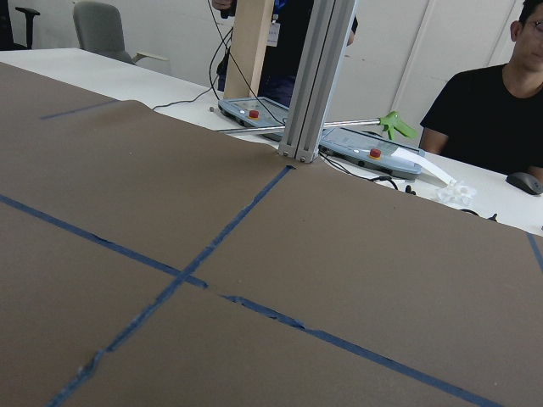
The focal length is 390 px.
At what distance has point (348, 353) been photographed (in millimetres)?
339

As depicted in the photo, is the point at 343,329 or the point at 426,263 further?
the point at 426,263

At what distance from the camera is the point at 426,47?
223.4cm

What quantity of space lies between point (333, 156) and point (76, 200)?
728 millimetres

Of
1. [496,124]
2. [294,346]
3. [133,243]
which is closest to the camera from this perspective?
[294,346]

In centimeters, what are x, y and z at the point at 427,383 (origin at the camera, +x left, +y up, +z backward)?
(-12.9, -15.2, -32.8)

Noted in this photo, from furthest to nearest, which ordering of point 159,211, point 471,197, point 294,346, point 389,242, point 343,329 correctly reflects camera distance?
point 471,197 > point 389,242 > point 159,211 > point 343,329 > point 294,346

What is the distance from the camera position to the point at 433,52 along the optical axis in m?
2.236

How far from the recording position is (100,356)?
0.287m

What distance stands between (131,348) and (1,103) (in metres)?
0.586

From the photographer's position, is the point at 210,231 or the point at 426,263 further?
the point at 426,263

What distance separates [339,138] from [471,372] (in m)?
0.850

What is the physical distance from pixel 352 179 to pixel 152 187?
13.61 inches

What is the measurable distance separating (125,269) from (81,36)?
2.009 m

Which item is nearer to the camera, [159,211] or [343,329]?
[343,329]

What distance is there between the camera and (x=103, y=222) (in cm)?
43.2

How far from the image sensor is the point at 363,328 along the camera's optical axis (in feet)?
1.215

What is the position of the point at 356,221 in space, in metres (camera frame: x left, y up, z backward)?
(-0.119, -0.028, -0.555)

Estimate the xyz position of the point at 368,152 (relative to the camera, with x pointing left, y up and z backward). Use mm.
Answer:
(-261, 136, -1066)

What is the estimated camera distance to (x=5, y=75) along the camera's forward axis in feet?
2.658

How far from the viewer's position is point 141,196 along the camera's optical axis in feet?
1.629

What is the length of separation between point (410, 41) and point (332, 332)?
2.279 m

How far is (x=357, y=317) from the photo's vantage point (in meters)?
0.382
